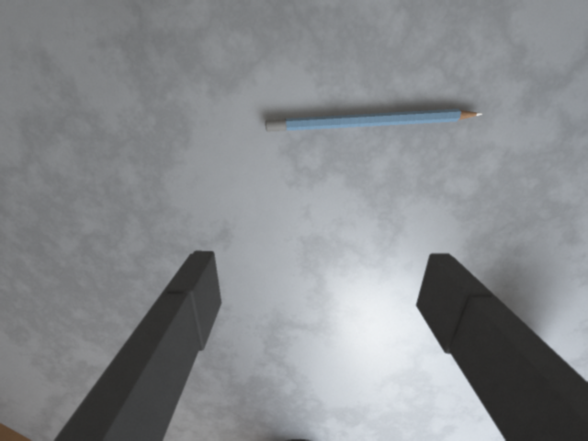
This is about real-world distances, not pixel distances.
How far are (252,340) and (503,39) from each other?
308 mm

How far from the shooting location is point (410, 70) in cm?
16.5

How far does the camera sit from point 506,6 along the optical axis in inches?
5.98

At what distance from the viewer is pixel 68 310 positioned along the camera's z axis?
0.798ft

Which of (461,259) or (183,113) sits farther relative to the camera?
(461,259)

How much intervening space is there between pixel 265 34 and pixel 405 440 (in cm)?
43.2

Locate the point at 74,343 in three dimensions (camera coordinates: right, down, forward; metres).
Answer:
(-0.228, 0.128, 0.257)

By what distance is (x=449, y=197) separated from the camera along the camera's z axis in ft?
0.634

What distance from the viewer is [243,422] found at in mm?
292

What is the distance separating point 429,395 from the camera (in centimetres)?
26.7

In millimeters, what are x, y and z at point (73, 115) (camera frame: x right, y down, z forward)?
(-162, -77, 181)

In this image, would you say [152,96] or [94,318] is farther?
[94,318]

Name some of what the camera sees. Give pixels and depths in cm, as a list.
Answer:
- pencil [368, 119]: 16.9 cm

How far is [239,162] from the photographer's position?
189mm

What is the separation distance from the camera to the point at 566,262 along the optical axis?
0.209 m

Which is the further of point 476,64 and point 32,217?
point 32,217

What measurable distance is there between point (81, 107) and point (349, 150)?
0.649 ft

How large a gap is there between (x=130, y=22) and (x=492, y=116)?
0.252 metres
